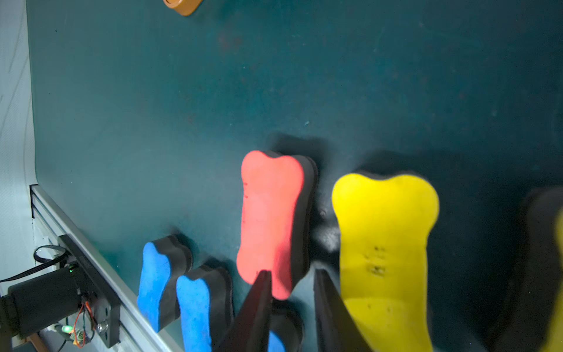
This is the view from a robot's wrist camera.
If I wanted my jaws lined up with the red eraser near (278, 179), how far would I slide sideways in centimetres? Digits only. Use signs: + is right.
-0.8
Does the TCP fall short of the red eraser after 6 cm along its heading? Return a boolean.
false
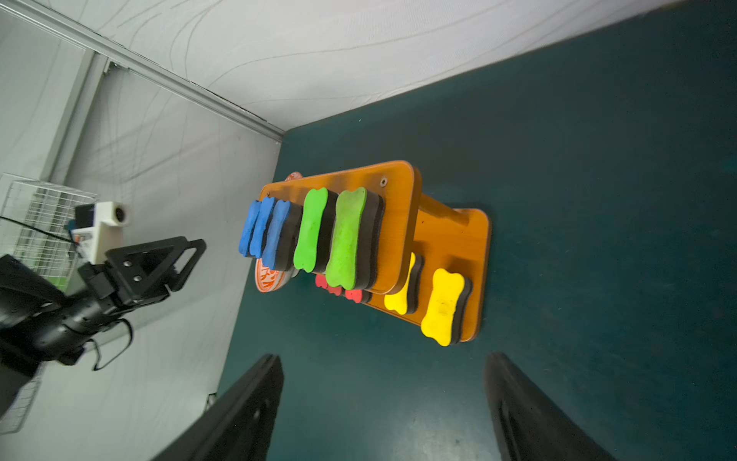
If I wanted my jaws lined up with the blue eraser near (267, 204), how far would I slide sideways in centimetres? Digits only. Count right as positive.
-13.7
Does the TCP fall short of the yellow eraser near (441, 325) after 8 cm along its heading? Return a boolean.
true
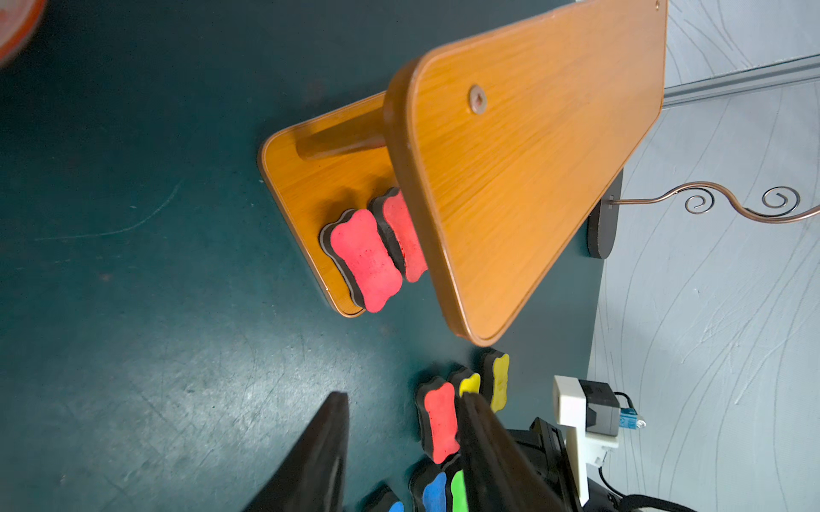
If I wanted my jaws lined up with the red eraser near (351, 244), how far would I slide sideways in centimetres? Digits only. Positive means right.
-3.7
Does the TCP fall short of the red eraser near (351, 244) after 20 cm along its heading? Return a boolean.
false
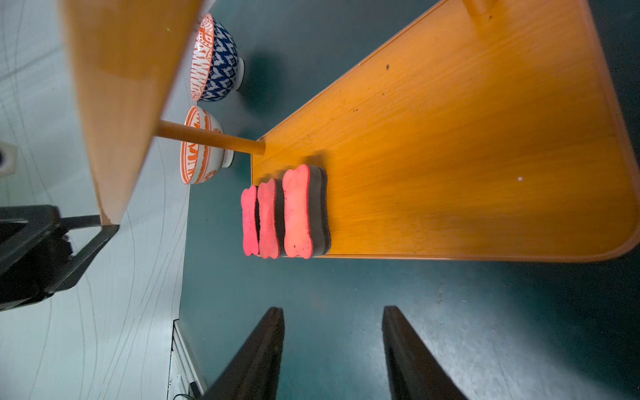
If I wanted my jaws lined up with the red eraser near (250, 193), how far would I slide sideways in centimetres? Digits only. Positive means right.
-8.6
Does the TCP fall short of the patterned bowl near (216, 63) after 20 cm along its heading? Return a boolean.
true
